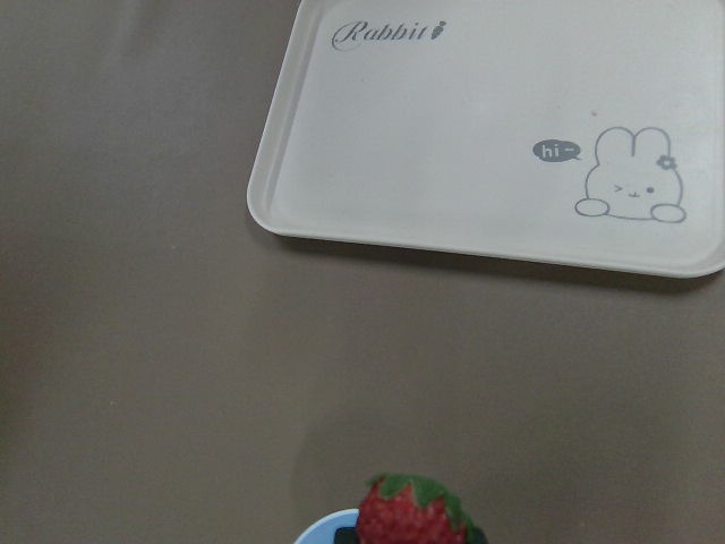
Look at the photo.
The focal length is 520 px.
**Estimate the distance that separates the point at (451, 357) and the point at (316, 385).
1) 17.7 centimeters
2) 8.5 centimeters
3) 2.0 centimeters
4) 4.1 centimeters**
2

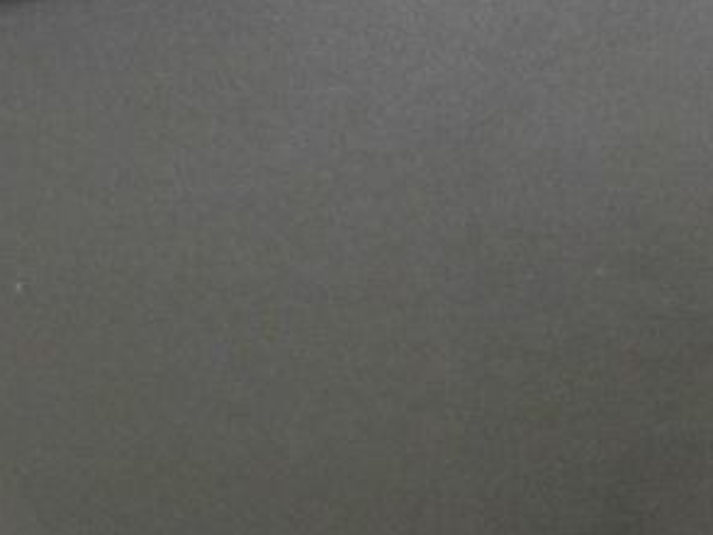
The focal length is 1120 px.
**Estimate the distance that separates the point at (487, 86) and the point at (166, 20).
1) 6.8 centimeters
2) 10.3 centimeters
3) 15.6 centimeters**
1

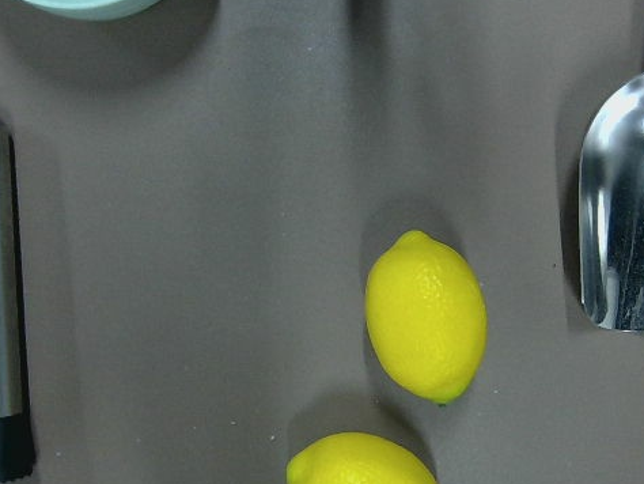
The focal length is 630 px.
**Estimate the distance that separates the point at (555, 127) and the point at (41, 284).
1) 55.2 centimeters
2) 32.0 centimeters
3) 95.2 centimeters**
2

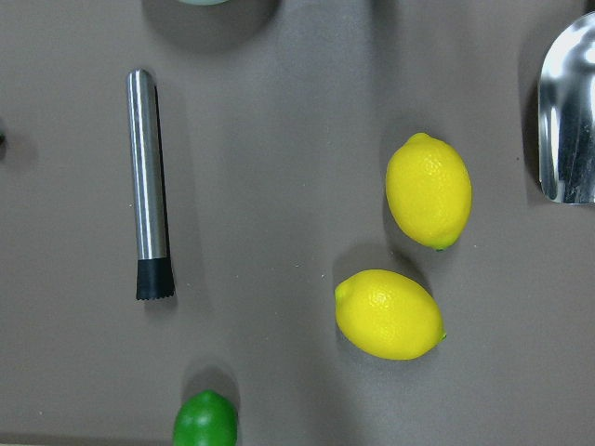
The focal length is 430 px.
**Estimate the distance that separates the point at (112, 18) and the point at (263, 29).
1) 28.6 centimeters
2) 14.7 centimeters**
2

